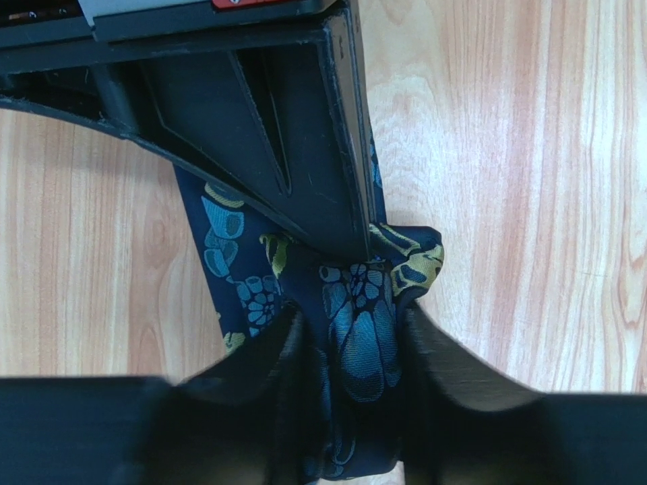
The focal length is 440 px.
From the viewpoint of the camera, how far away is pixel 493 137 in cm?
16.5

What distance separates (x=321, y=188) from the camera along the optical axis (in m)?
0.122

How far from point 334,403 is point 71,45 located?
10.9cm

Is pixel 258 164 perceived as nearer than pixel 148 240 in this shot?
Yes

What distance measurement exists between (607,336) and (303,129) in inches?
5.70

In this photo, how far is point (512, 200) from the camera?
16.5 cm

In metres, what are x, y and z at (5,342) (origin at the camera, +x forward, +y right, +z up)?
(0.185, -0.127, -0.040)

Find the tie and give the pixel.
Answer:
[235,252]

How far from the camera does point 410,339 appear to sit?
0.101 m

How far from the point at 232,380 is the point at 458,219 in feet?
0.387

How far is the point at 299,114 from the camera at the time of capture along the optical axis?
0.367 feet

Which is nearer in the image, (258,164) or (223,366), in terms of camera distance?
(223,366)

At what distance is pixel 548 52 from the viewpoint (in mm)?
161

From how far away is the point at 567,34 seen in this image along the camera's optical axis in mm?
160

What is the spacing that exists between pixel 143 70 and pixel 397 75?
93 mm

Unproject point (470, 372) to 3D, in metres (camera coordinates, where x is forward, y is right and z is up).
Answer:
(0.081, 0.028, -0.025)

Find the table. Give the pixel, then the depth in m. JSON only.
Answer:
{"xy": [579, 203], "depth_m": 0.163}

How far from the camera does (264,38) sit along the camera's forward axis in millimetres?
93

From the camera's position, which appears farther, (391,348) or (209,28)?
(391,348)
